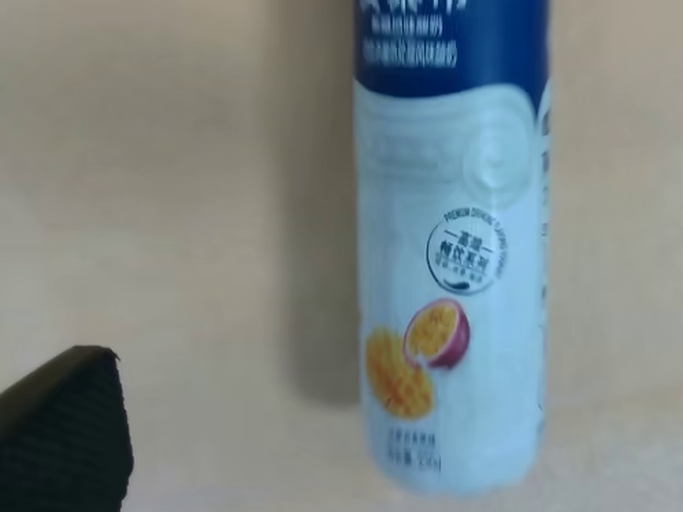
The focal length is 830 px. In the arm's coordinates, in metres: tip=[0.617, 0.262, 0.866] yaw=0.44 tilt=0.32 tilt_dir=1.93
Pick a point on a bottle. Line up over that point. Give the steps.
Bottle: at (452, 92)
Spot straight below the gripper: (448, 294)
Offset right in the picture: about 0.003 m
Offset up in the picture: about 0.046 m
Picture right, in the arm's axes = (cos(yaw), sin(yaw)) = (cos(0.44), sin(0.44)) = (0.905, 0.426)
Picture up, in the arm's axes = (-sin(yaw), cos(yaw)) = (-0.426, 0.905)
Move = offset right * picture right + offset up * picture up = 0.003 * (0.905, 0.426) + 0.046 * (-0.426, 0.905) = (-0.017, 0.043) m
Target = tip + move = (0.617, 0.262) + (-0.017, 0.043) = (0.600, 0.305) m
Distance to move = sqrt((-0.017)^2 + 0.043^2) = 0.046 m
Already lined up (within 0.02 m)? 0.046 >= 0.02, so no
